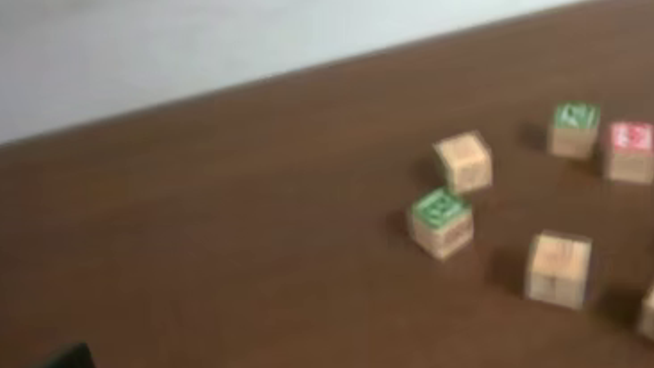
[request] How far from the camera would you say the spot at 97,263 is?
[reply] Close to 18.5 inches.
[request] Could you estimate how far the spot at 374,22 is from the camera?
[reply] It's about 23.8 inches away.
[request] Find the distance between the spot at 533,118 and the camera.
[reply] Around 19.2 inches.
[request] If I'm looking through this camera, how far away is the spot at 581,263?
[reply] It's about 13.1 inches away.
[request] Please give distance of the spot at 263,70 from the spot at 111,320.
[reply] That's roughly 12.0 inches.
